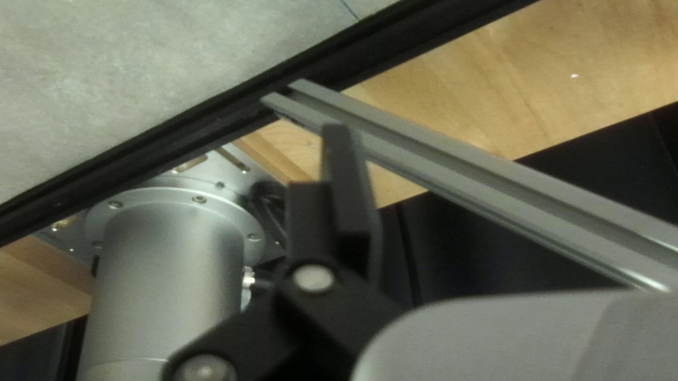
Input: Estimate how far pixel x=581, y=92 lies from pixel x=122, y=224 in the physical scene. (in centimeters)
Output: 28.4 cm
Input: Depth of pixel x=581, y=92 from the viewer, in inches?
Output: 15.4 in
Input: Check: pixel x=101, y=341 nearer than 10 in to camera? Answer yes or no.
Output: No
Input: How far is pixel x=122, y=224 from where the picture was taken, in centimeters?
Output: 45.9 cm
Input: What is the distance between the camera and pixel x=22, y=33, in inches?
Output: 13.3 in
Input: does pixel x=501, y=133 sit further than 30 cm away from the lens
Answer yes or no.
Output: Yes
